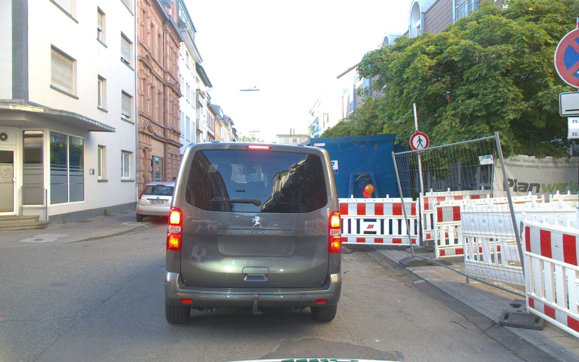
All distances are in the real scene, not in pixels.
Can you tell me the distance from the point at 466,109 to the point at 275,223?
20.5 ft

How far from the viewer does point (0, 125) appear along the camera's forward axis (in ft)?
49.4

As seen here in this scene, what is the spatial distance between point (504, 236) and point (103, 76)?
18910mm

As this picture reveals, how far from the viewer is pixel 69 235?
45.6 ft

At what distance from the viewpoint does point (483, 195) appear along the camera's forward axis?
10.4 meters

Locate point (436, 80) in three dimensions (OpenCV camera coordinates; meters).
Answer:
(3.61, -2.35, 12.33)

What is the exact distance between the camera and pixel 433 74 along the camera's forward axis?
39.4ft

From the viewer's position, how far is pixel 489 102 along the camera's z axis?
9.46m

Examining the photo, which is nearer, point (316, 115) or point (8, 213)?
point (8, 213)

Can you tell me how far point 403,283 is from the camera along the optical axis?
7570 mm

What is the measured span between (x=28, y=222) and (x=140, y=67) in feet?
45.0

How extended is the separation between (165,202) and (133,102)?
10051 millimetres

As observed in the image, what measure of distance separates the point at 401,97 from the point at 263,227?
24.3 ft

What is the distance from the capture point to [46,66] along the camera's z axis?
15465 millimetres

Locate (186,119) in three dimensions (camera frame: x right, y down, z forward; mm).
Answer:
(-9752, -5098, 44139)

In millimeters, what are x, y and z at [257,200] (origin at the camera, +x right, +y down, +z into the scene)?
(-348, 201, 4671)

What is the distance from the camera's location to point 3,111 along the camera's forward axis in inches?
548

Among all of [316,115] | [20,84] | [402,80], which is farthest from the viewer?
[316,115]

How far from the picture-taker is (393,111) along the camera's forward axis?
1202 centimetres

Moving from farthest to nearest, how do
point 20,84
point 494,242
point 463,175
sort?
point 463,175, point 20,84, point 494,242

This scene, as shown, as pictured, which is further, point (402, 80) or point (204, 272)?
point (402, 80)

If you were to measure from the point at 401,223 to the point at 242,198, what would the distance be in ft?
28.1

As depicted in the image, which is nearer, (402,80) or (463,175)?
(402,80)
